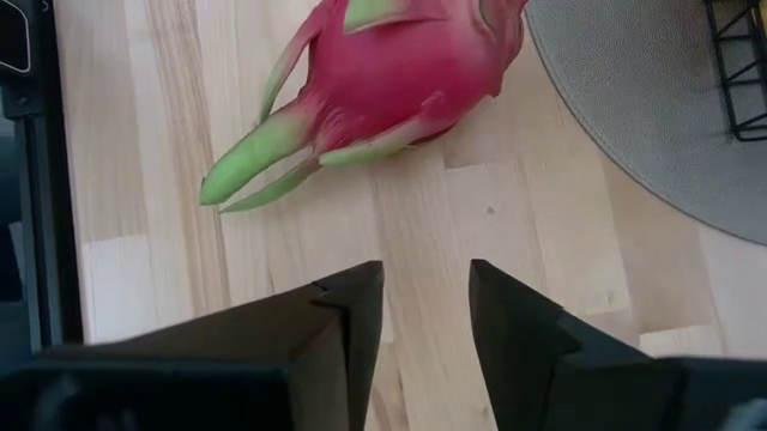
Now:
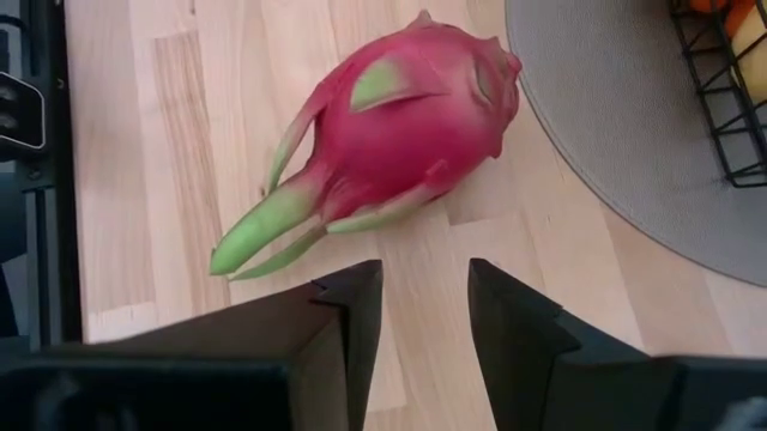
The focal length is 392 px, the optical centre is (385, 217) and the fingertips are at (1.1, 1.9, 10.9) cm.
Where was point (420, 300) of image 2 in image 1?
[412, 242]
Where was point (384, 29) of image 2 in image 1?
out of view
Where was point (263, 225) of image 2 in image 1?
[254, 154]
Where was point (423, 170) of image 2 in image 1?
[419, 102]
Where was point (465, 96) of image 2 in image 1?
[466, 23]
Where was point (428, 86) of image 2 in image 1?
[427, 10]
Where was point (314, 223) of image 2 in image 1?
[306, 155]
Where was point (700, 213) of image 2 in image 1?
[701, 166]
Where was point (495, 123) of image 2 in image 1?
[496, 57]
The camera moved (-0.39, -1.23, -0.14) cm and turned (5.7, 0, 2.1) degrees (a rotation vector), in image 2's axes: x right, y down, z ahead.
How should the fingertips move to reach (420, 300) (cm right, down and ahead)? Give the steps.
In image 1: (412, 242)
Lens distortion: small, but there's too little parallax to triangulate reliably
Depth by eye ~ 23.0 cm
Right of the camera = (x - centre x) * depth / focal length = (420 - 385) * 23.0 / 392 = 2.1 cm
Down from the camera = (y - centre y) * depth / focal length = (300 - 217) * 23.0 / 392 = 4.9 cm
From the fingertips = (right, down, depth) - fingertips = (2.1, 4.9, 23.0) - (1.1, 1.9, 10.9) = (1.0, 3.0, 12.1) cm
Is that point where the fingertips would close? no
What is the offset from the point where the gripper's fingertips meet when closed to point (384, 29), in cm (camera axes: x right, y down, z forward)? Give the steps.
In image 1: out of view, so can't triangulate
Depth by eye ~ 26.5 cm
Right of the camera = (x - centre x) * depth / focal length = (384 - 385) * 26.5 / 392 = -0.1 cm
Down from the camera = (y - centre y) * depth / focal length = (29 - 217) * 26.5 / 392 = -12.7 cm
From the fingertips = (right, down, depth) - fingertips = (-0.1, -12.7, 26.5) - (1.1, 1.9, 10.9) = (-1.2, -14.6, 15.6) cm
Is that point where the fingertips would close? no
